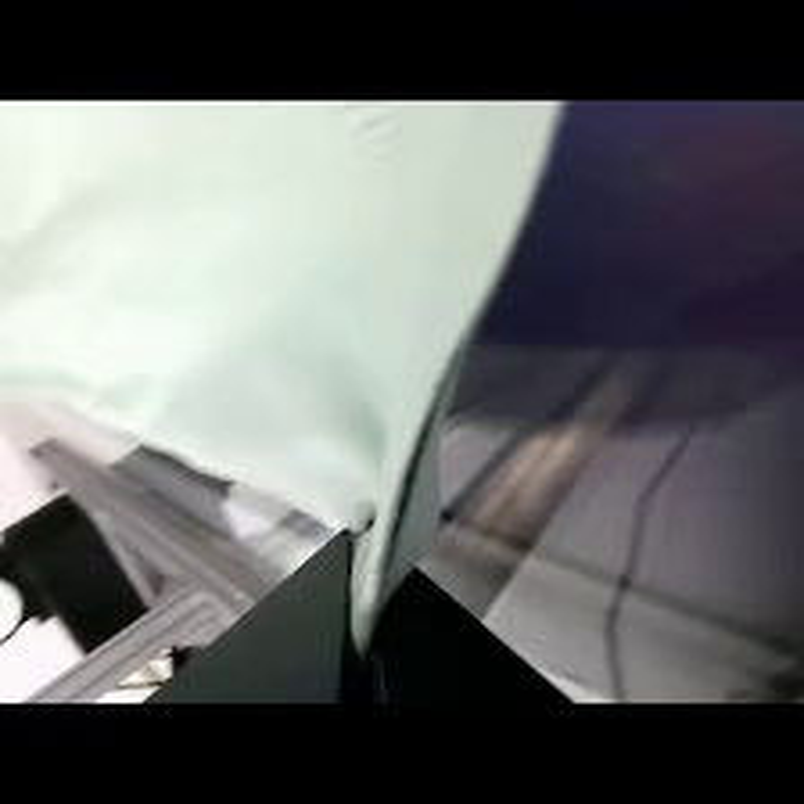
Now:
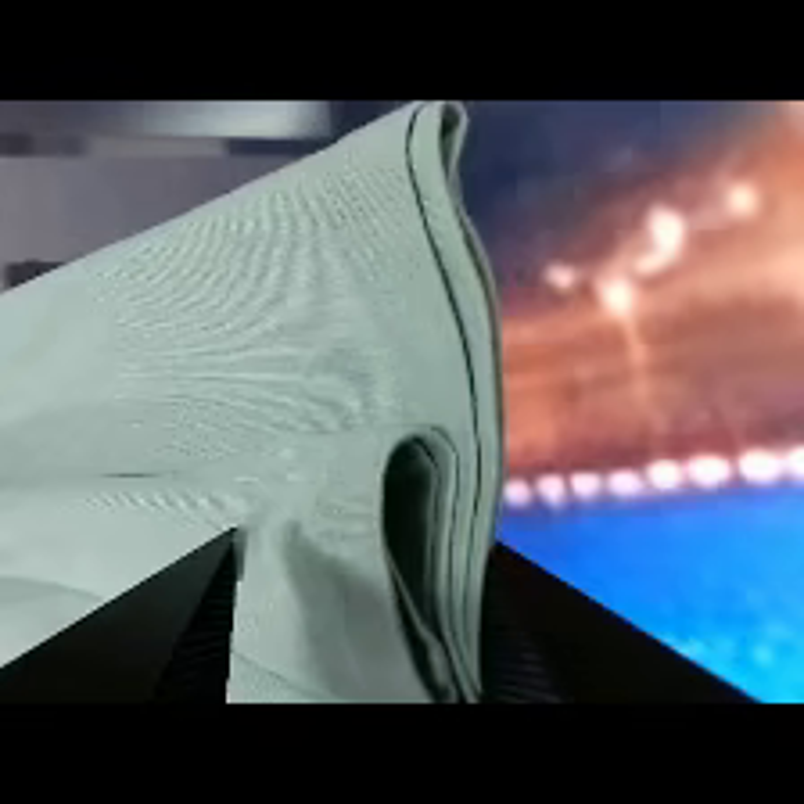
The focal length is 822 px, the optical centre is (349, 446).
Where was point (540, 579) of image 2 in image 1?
on the gripper
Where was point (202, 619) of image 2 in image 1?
on the gripper
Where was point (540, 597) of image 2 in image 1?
on the gripper
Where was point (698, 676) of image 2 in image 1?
on the gripper
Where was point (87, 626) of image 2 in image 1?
on the gripper
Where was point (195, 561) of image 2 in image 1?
on the gripper
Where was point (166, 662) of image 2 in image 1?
on the gripper
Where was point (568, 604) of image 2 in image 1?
on the gripper
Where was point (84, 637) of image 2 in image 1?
on the gripper
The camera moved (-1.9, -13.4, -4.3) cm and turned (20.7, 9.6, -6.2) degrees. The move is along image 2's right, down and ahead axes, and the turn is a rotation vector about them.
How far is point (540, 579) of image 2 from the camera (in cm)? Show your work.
Match in image 1: it moves with the camera, so can't triangulate
Estimated depth ≈ 16.9 cm
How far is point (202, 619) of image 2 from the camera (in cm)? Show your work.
Match in image 1: it moves with the camera, so can't triangulate
Estimated depth ≈ 16.5 cm
